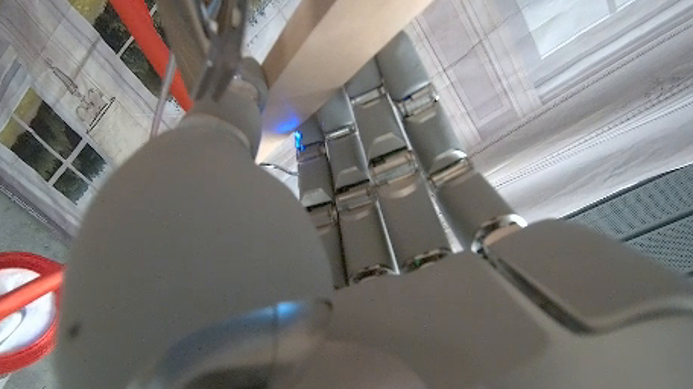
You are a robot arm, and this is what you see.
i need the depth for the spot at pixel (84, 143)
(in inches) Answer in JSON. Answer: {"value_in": 25}
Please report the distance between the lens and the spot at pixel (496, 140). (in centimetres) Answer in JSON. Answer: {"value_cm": 60}
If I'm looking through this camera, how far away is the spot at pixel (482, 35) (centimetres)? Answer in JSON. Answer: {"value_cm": 52}
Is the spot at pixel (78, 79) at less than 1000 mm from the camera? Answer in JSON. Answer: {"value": true}
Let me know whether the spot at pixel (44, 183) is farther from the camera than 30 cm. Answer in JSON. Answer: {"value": true}
